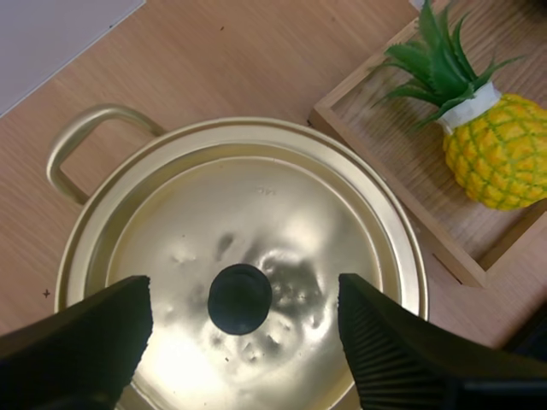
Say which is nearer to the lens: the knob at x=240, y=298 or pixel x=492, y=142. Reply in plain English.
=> the knob at x=240, y=298
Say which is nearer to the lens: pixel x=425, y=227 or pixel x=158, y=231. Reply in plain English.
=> pixel x=158, y=231
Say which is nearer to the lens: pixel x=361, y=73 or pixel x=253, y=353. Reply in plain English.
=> pixel x=253, y=353
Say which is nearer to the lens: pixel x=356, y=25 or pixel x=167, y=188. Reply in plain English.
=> pixel x=167, y=188
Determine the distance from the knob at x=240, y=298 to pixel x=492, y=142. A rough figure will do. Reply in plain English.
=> 16 centimeters or so.
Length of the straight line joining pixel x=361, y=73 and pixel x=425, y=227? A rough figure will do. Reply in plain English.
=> Roughly 11 centimeters in a straight line.
